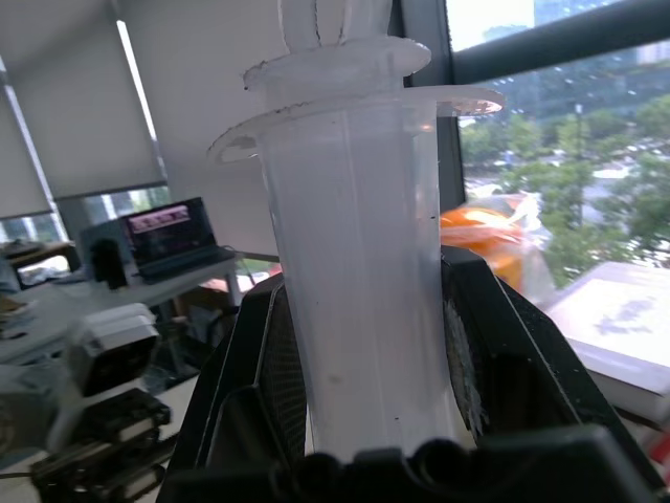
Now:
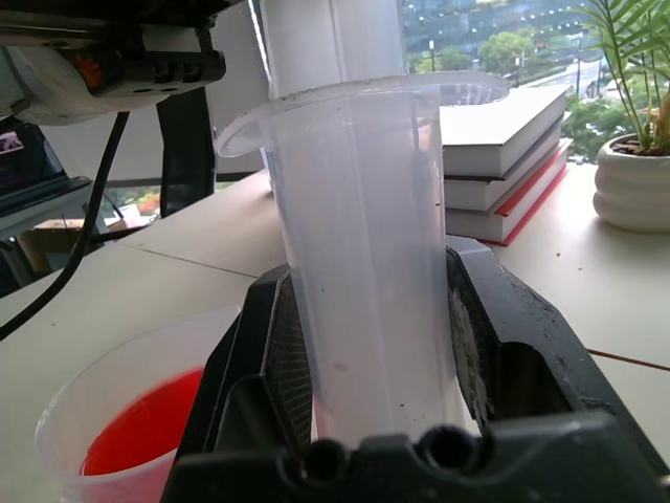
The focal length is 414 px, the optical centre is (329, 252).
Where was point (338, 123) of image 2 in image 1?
moved
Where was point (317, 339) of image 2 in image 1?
moved
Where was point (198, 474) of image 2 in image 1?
on the gripper
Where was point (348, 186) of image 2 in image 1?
moved
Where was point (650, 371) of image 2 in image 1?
out of view
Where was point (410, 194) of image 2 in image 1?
moved
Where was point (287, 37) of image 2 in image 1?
moved
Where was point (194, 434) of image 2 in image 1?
on the gripper
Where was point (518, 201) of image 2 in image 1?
hidden
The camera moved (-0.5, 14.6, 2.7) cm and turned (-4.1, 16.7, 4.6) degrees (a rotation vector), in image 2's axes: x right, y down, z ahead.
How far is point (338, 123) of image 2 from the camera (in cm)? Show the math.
Same point in image 1: it moved, so can't triangulate
Depth ~ 7.3 cm
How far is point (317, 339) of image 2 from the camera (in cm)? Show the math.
Same point in image 1: it moved, so can't triangulate
Depth ~ 8.6 cm
